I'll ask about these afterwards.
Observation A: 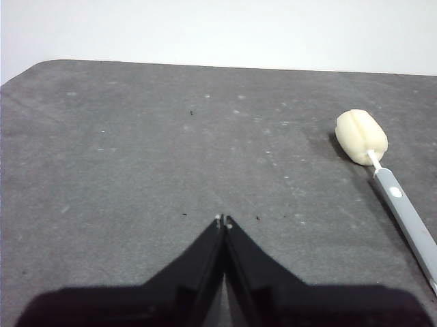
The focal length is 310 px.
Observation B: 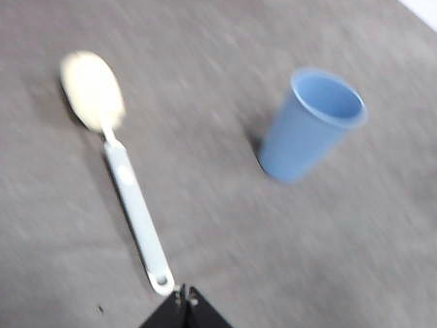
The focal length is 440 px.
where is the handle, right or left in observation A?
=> right
